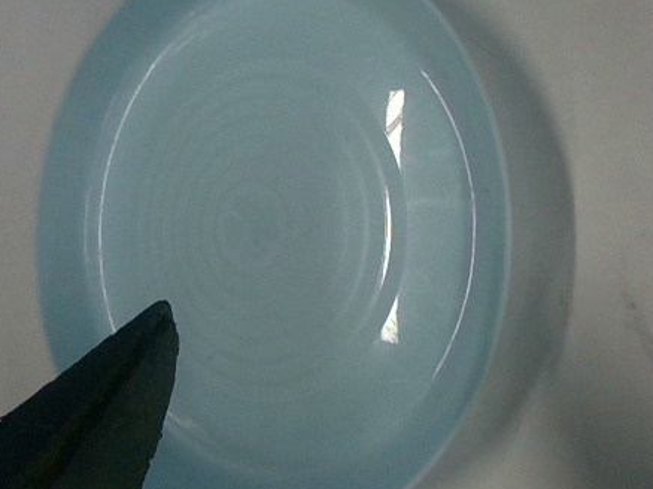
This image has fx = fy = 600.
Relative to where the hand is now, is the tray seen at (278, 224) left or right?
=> left
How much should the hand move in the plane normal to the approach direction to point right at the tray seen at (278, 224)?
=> left by 1.5 inches; down by 1.3 inches
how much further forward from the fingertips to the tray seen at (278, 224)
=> 3.2 inches
